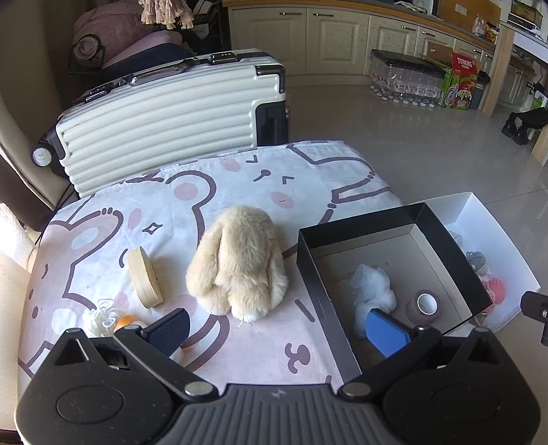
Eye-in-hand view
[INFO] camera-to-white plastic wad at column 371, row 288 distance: 11.8 in.
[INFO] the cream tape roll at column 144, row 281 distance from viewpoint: 12.0 in.
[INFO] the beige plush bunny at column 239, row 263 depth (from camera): 11.6 in.
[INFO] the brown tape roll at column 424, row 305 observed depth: 11.7 in.
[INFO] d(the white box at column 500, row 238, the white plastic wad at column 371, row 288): 18.9 in.
